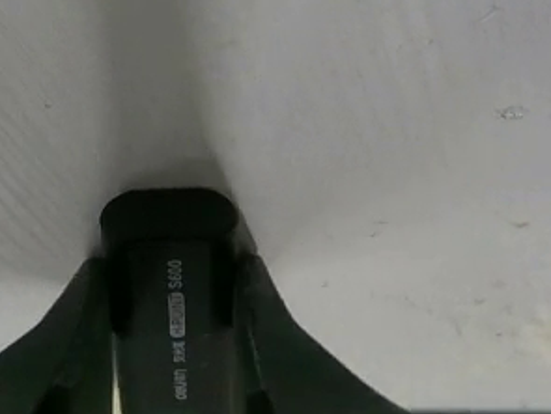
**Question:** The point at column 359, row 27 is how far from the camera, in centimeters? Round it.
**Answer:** 11 cm

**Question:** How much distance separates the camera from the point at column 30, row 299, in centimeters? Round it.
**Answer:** 15 cm

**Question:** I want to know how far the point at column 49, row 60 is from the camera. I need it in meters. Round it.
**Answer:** 0.10 m

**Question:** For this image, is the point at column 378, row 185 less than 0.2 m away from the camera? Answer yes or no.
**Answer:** yes

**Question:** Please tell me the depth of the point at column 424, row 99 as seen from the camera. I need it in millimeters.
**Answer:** 121 mm

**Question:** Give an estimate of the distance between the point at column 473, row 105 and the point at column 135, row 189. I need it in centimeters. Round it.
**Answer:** 6 cm

